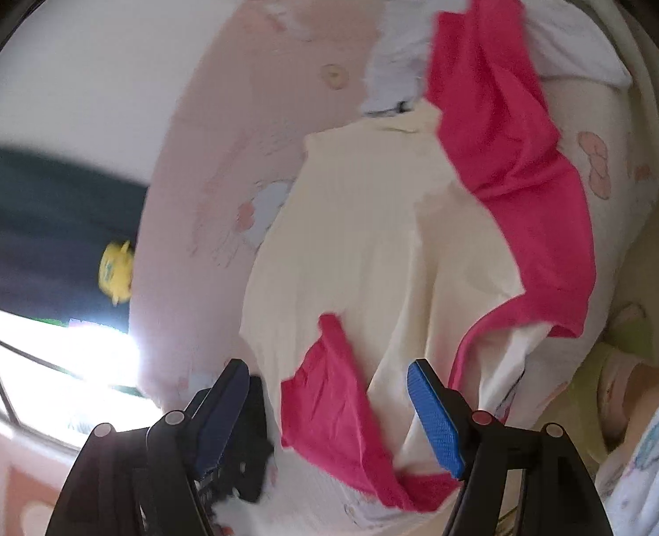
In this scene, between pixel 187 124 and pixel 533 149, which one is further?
pixel 187 124

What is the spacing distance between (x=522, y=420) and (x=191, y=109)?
0.767 m

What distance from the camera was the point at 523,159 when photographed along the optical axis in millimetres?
152

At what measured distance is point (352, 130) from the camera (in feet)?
1.576

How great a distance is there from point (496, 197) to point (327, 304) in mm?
279

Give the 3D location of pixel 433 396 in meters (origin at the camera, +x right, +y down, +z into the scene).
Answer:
(0.038, 0.046, 0.086)

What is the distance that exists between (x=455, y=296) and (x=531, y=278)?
0.068 meters

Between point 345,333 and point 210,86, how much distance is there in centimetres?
60.4

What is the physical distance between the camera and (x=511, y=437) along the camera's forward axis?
0.058m

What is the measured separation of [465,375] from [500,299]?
0.208 ft

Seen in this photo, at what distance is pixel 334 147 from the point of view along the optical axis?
1.708 ft

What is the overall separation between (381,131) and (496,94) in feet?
0.765

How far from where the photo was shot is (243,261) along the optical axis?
75.6 centimetres

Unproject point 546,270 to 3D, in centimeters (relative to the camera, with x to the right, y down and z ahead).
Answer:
(15.0, -0.1, 14.5)

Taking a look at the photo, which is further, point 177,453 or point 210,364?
point 210,364

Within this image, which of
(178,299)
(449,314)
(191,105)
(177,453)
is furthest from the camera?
(178,299)

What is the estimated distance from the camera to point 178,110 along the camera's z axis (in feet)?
1.660

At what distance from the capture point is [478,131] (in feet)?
0.640

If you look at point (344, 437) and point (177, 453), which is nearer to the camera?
point (177, 453)

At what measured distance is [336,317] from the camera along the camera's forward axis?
371 mm

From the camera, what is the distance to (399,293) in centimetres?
27.7

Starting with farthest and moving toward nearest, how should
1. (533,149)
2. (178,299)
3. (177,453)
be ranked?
(178,299)
(533,149)
(177,453)

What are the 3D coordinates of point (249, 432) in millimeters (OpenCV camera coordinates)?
(-173, 350, 491)
